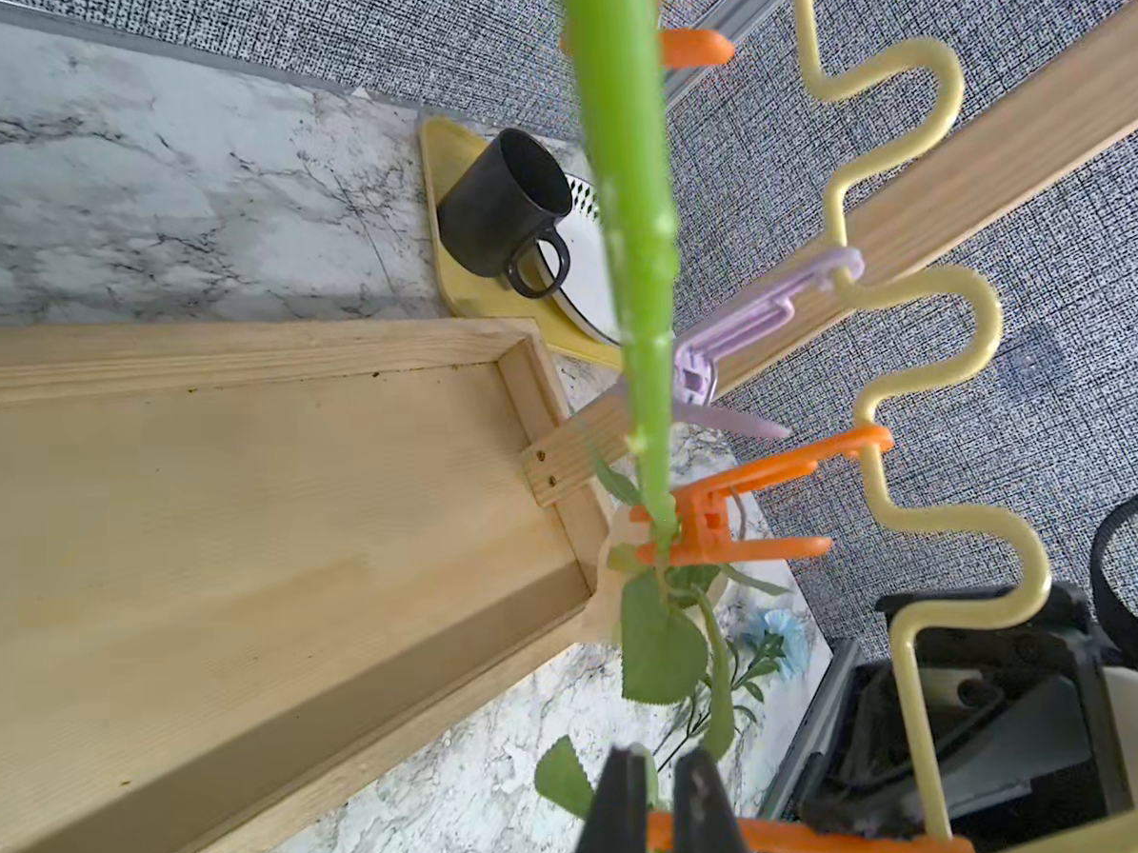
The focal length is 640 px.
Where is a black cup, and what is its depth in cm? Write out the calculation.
Pixel: (504, 206)
Opposite edges: (474, 273), (562, 170)
Apparent size = √((562 - 474)² + (273 - 170)²) = 135 px
Physical size ≈ 11.4 cm
Depth = focal length × physical size / apparent size = 640 × 11.4 / 135 = 54.0 cm
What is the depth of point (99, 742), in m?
0.276
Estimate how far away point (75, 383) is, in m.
0.304
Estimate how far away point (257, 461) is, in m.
0.370
